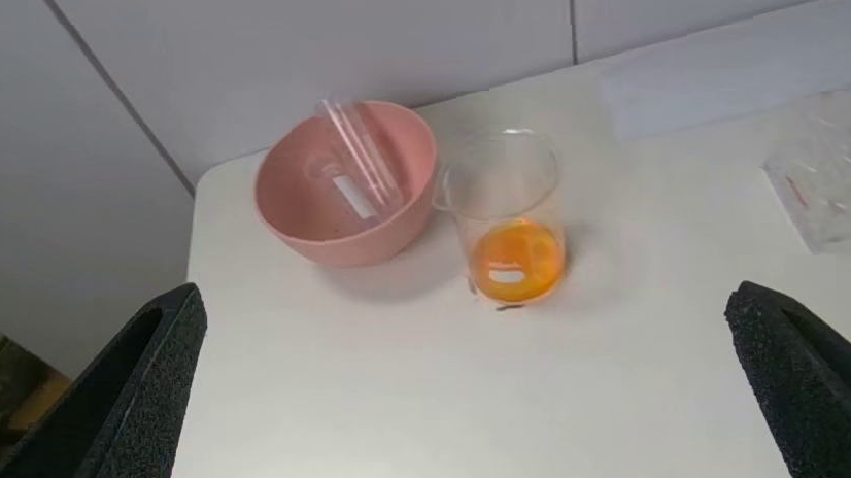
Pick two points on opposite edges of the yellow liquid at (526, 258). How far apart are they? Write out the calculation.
Actual span: about 6.7 cm
Endpoints: (471, 277), (560, 247)
Apparent span = sqrt((560 - 471)^2 + (277 - 247)^2) = 94 px
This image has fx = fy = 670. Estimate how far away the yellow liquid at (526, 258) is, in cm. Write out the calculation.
Distance = focal length * actual span / apparent span = 670 * 6.7 / 94 = 47.8 cm
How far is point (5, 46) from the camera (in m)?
0.542
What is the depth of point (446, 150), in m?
0.606
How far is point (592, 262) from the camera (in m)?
0.510
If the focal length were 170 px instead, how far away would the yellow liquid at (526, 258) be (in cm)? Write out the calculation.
Distance = focal length * actual span / apparent span = 170 * 6.7 / 94 = 12.1 cm
